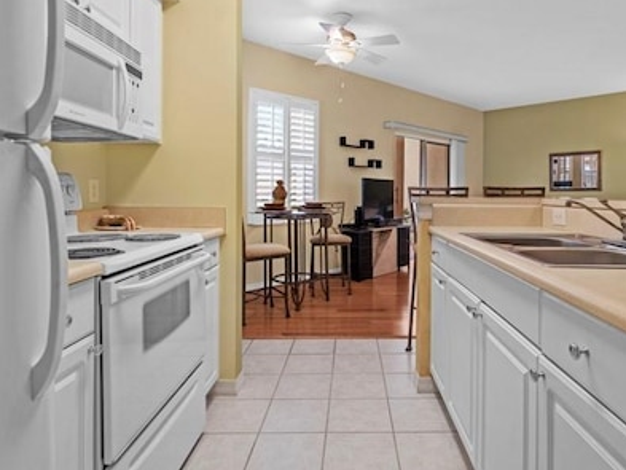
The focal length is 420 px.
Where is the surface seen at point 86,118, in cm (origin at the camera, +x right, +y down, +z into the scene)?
(-89, -48, 176)

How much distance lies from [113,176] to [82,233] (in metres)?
0.47

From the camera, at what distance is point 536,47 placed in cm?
454

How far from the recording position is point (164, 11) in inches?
94.0

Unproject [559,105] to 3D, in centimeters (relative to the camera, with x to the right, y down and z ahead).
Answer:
(457, -238, 716)

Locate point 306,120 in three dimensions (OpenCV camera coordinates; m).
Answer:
(-0.05, -1.46, 5.25)

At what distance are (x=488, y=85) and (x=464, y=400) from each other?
599 cm

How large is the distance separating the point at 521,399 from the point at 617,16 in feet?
14.1

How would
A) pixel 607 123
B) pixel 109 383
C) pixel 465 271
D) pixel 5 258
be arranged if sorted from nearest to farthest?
1. pixel 5 258
2. pixel 109 383
3. pixel 465 271
4. pixel 607 123

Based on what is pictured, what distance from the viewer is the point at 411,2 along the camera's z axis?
3557mm

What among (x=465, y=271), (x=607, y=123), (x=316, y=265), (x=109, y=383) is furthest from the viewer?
(x=607, y=123)

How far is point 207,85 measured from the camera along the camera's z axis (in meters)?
2.39

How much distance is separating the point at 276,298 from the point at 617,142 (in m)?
6.33

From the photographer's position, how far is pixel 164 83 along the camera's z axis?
242 centimetres

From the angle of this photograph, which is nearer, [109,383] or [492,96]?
[109,383]

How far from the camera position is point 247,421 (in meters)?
2.17

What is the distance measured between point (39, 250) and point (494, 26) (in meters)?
4.56

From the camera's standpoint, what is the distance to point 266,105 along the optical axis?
4808 mm

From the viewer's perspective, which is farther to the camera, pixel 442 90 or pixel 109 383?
pixel 442 90

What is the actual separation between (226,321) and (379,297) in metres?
2.38

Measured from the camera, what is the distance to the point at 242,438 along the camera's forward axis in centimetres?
203

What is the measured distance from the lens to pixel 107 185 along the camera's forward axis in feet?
8.24

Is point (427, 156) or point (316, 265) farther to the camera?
point (427, 156)
